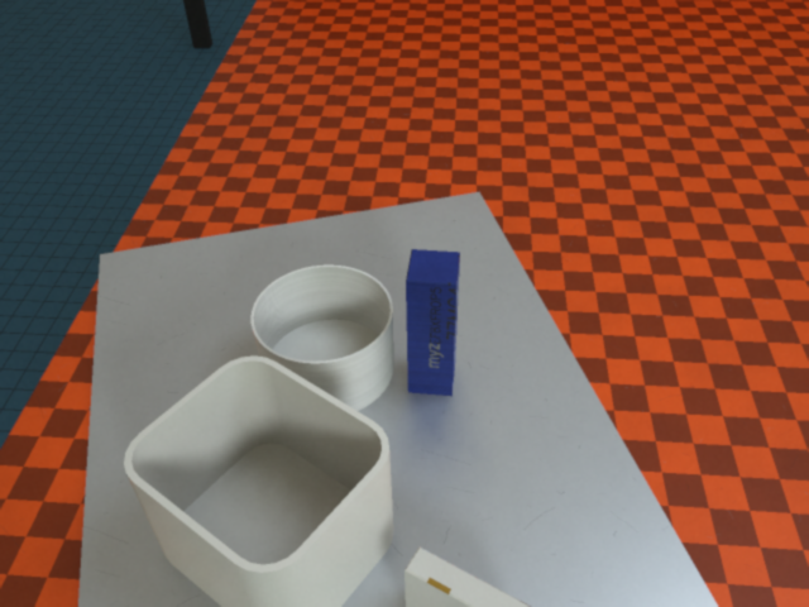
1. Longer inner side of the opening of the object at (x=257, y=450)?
about 10 cm
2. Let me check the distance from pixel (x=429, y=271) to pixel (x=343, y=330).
about 12 cm
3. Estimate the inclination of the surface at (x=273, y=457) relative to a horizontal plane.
about 0°
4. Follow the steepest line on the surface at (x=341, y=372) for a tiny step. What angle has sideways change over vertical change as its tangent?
about 1°
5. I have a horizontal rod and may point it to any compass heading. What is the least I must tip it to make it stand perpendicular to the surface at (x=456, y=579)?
about 90°
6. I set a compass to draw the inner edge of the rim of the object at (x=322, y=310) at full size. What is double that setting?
about 8 cm
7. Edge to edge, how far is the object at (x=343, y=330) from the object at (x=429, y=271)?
about 1 cm
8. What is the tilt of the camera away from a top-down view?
about 47°
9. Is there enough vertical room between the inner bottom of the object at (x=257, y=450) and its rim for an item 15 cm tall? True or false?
false
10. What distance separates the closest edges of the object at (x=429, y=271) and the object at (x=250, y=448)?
about 7 cm
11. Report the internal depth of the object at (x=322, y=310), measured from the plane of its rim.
about 5 cm
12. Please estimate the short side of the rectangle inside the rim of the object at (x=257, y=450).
about 8 cm
